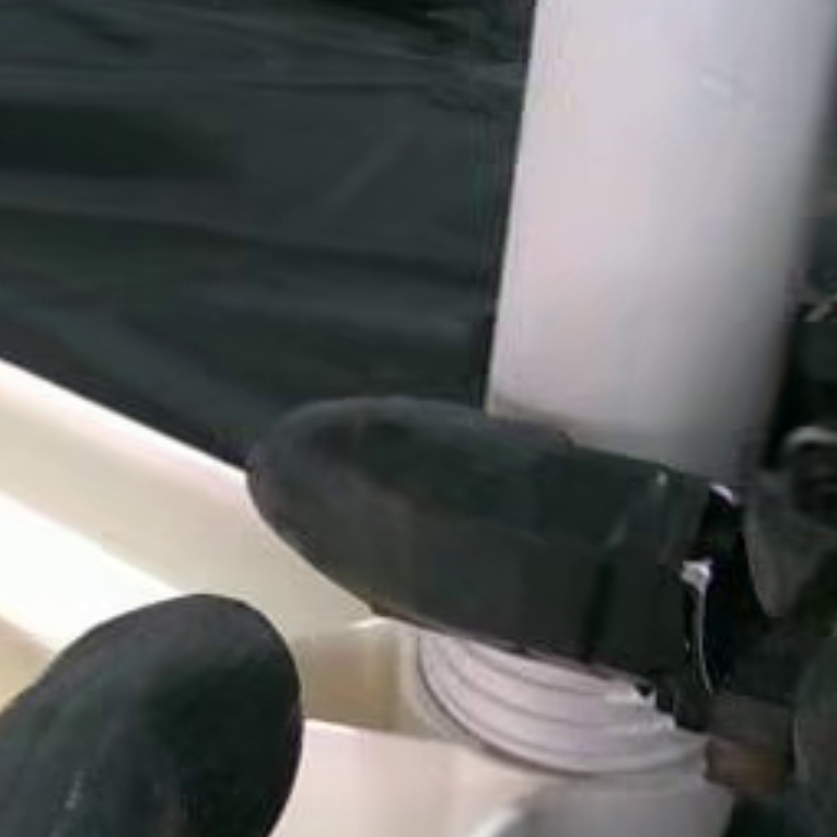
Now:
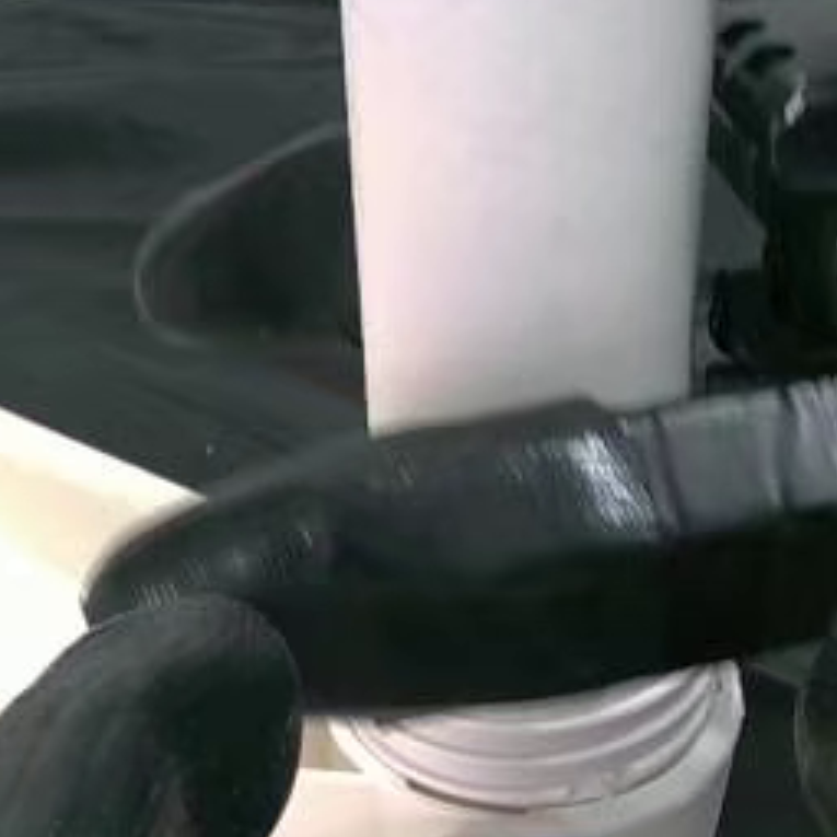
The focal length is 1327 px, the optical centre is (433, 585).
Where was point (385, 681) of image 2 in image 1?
moved
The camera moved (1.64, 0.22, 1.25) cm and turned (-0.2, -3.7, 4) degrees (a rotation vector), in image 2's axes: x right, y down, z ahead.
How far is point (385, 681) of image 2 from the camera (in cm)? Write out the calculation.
Same point in image 1: it moved, so can't triangulate
Estimated depth: about 10.3 cm
